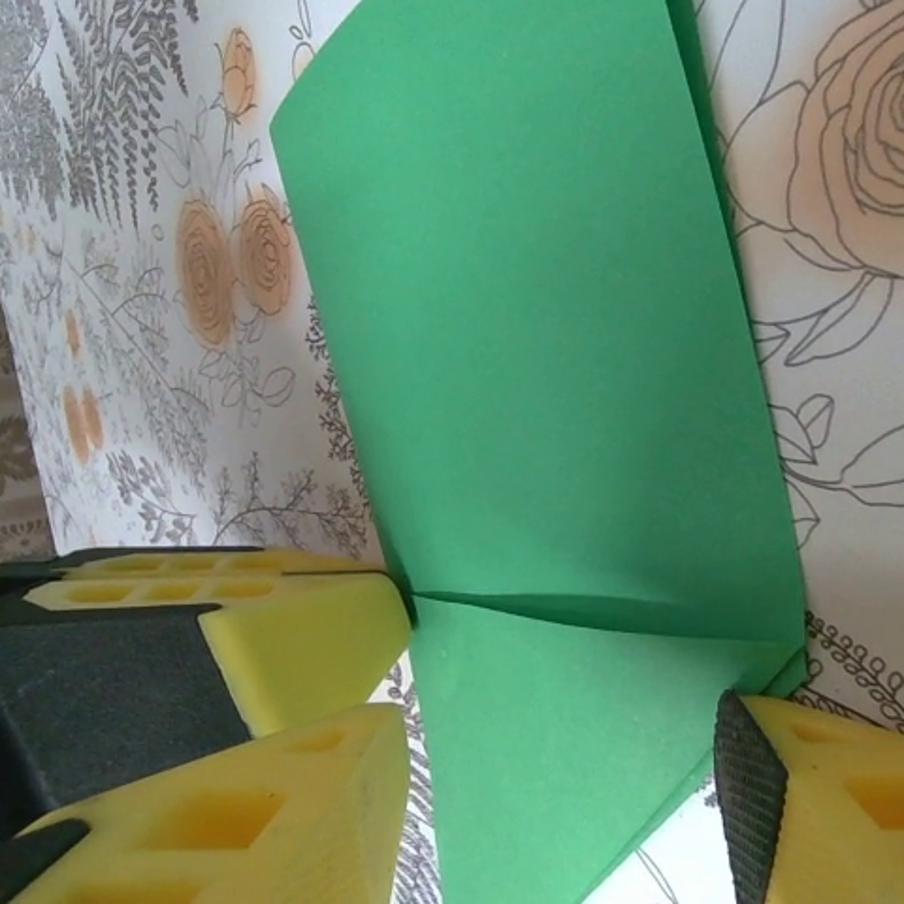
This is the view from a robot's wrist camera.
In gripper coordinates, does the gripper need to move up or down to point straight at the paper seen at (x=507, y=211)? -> up
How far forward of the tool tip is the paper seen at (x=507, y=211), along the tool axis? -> approximately 4.1 cm
